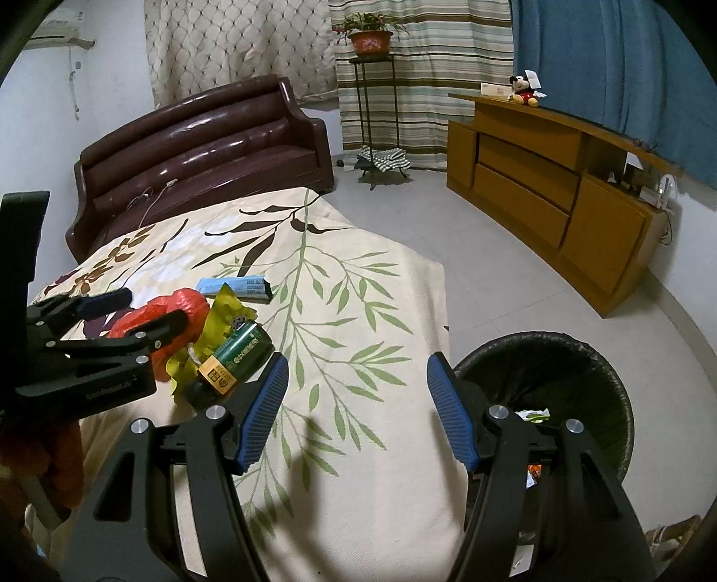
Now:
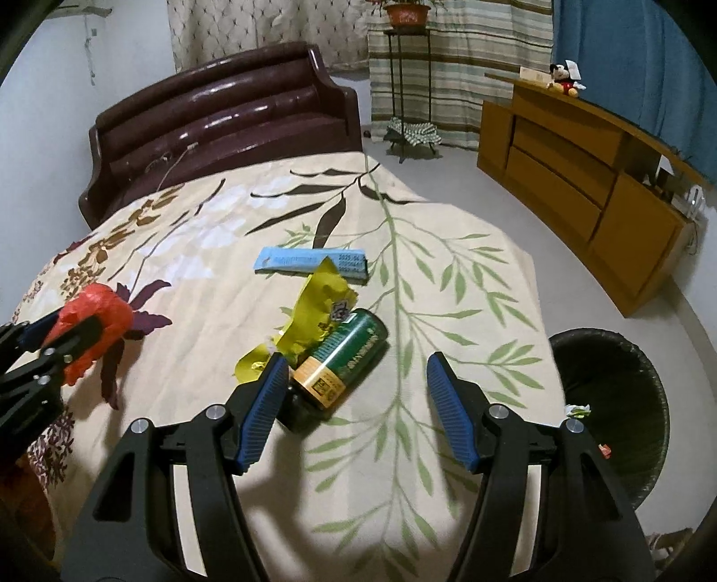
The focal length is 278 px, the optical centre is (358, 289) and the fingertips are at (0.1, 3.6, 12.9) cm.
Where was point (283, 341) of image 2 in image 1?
[198, 347]
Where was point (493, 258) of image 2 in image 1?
[383, 272]
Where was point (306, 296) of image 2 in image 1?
[213, 313]
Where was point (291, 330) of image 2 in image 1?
[203, 338]
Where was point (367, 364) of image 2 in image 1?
[253, 362]
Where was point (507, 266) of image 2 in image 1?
[396, 278]
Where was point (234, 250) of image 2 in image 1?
[181, 281]
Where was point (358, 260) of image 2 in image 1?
[259, 284]
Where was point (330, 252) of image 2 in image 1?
[242, 279]
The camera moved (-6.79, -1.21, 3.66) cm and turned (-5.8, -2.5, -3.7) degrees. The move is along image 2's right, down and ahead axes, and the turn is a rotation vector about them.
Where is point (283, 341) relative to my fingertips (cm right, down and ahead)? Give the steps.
Match in image 1: (198, 347)
Lens distortion: too large to triangulate
Estimated depth: about 13.5 cm
Right of the camera: about -3.8 cm
Down from the camera: about 2.7 cm
Offset = (right, down, depth) - fingertips = (-3.8, 2.7, 13.5) - (0.1, 3.6, 12.9) = (-3.9, -0.9, 0.6) cm
Between the fingers? maybe
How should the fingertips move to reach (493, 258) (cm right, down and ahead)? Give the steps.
Match in image 1: (383, 272)
Lens distortion: too large to triangulate
Estimated depth: about 18.7 cm
Right of the camera: about 10.0 cm
Down from the camera: about -2.3 cm
Offset = (right, down, depth) - fingertips = (10.0, -2.3, 18.7) - (0.1, 3.6, 12.9) = (9.9, -5.9, 5.8) cm
Between the fingers? no
